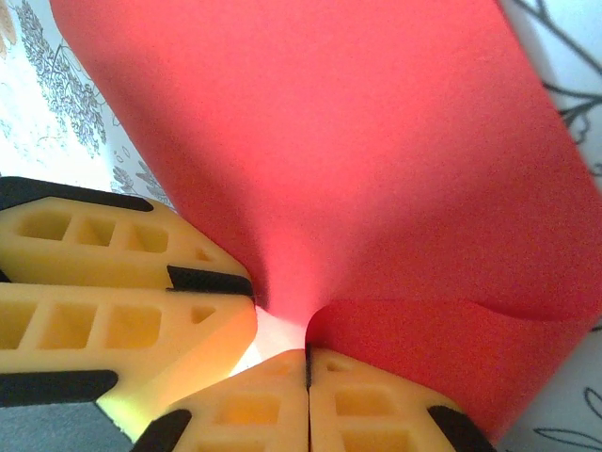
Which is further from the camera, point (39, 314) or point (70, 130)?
point (70, 130)

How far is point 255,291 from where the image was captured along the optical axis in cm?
10.4

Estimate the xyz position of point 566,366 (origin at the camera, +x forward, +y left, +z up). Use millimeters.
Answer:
(49, -36, -19)

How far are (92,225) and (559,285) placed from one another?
0.101 m

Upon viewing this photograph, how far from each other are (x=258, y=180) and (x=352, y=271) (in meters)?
0.029

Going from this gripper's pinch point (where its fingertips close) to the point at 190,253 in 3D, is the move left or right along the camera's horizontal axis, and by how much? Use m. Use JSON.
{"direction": "left", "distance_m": 0.031}

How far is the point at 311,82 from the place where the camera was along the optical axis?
6.1 centimetres

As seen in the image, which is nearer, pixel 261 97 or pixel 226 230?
pixel 261 97

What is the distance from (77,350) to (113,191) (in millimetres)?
111

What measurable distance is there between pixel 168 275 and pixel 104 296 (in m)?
0.016

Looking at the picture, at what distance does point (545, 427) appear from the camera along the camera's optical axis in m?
0.055

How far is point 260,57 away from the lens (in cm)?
6.7

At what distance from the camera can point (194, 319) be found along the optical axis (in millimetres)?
84

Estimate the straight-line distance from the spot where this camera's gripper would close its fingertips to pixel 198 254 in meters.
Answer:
0.041

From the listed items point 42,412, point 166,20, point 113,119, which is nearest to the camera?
point 42,412

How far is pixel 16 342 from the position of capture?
73mm

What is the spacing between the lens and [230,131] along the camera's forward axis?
8.2 cm

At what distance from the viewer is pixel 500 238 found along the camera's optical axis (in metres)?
0.048

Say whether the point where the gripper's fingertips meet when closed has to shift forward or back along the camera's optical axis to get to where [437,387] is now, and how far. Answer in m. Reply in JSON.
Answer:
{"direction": "back", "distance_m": 0.029}

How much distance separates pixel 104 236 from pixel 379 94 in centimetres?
8.2

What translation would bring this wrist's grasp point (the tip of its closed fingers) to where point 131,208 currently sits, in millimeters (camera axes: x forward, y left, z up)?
(9, 49, 40)

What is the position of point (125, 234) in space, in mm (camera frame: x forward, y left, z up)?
(95, 46, -2)

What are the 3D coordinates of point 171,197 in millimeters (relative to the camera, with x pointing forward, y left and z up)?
(121, 43, 9)

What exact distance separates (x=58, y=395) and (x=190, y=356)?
23 millimetres

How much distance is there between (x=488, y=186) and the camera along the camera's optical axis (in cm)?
4.7

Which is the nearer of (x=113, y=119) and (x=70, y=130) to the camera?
(x=113, y=119)

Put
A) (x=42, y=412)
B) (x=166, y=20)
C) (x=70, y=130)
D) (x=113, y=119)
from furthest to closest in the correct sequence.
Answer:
(x=70, y=130)
(x=113, y=119)
(x=166, y=20)
(x=42, y=412)
